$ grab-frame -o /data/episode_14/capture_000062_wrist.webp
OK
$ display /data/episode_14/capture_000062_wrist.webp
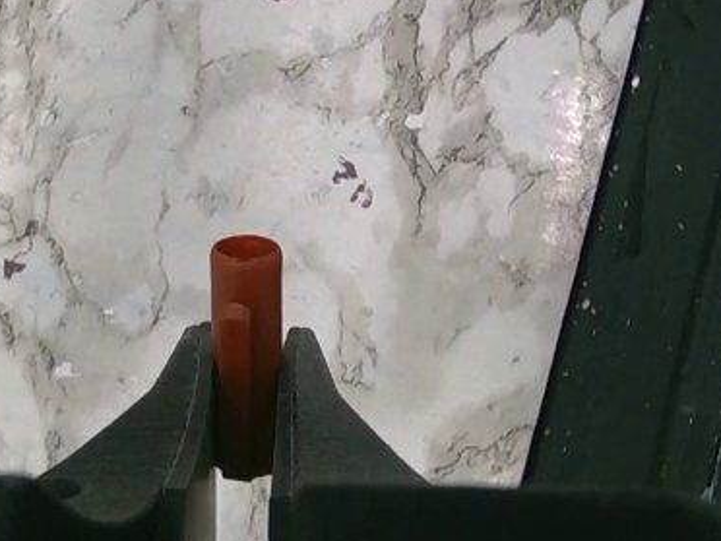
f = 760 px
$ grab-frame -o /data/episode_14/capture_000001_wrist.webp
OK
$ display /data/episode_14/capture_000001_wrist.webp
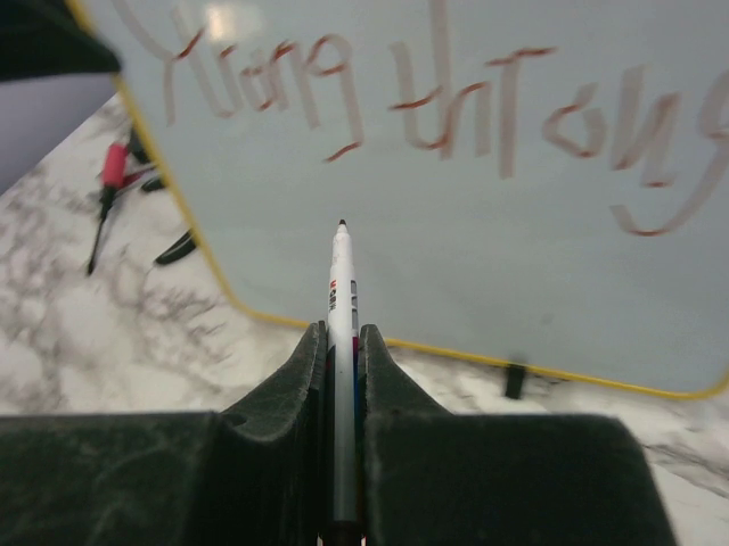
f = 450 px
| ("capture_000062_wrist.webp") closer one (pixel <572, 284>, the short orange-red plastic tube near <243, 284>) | short orange-red plastic tube near <243, 284> |
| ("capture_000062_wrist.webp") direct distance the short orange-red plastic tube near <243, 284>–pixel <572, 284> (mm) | 205 |
